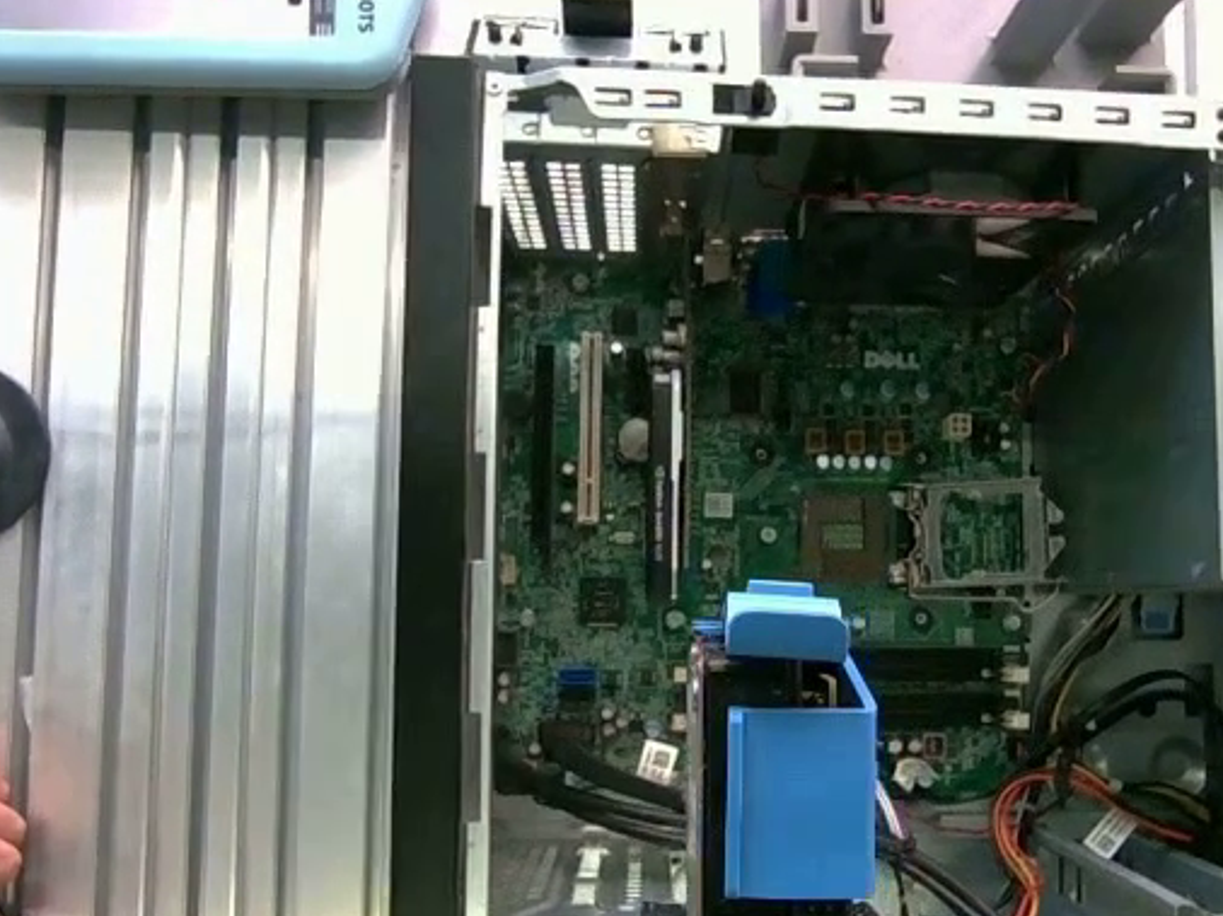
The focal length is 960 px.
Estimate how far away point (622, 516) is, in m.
0.435
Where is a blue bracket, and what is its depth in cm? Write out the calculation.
Location: (798, 760)
Endpoints: (727, 741), (875, 742)
Size in the image = √((875 − 727)² + (742 − 741)²) = 148 px
Actual size ≈ 1.9 cm
Distance = focal length × actual size ÷ size in the image = 960 × 1.9 ÷ 148 = 12.3 cm
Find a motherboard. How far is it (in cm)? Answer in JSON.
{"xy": [750, 453], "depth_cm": 44.2}
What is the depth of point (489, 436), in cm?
28.6
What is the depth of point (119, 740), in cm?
43.2
